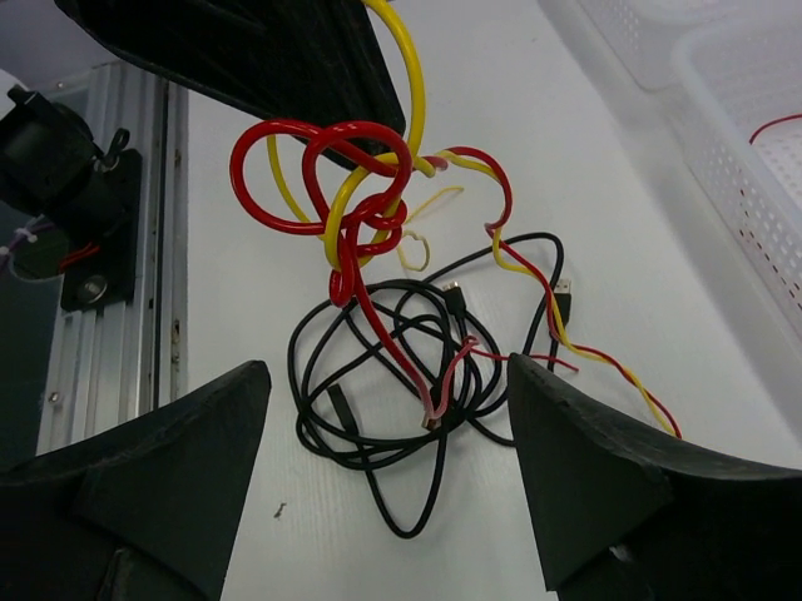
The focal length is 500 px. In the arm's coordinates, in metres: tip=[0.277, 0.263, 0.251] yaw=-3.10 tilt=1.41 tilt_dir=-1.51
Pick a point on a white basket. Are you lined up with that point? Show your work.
White basket: at (739, 68)
Spot straight below the gripper: (436, 493)
Gap right in the image ≈ 0.259 m
Gap up in the image ≈ 0.298 m
Image right, in the arm's axes = (cos(yaw), sin(yaw)) = (cos(-3.10), sin(-3.10)) = (-0.999, -0.042)
Image up, in the arm's axes = (-sin(yaw), cos(yaw)) = (0.042, -0.999)
Move = gap right * image right + gap up * image up = 0.259 * (-0.999, -0.042) + 0.298 * (0.042, -0.999) = (-0.246, -0.309) m
Goal = tip + move = (0.277, 0.263) + (-0.246, -0.309) = (0.031, -0.046) m
Length of the move = sqrt((-0.246)^2 + (-0.309)^2) = 0.395 m
Lined up (within 0.02 m)? 0.395 >= 0.02, so no
